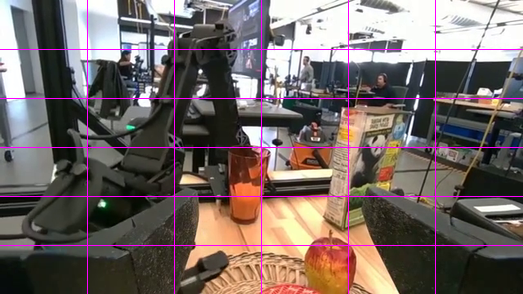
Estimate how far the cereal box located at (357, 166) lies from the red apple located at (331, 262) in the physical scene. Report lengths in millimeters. 246
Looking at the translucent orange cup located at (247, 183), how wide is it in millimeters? 75
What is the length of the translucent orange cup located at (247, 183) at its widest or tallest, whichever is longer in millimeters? 167
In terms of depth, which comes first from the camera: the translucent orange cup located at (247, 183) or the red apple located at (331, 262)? red apple
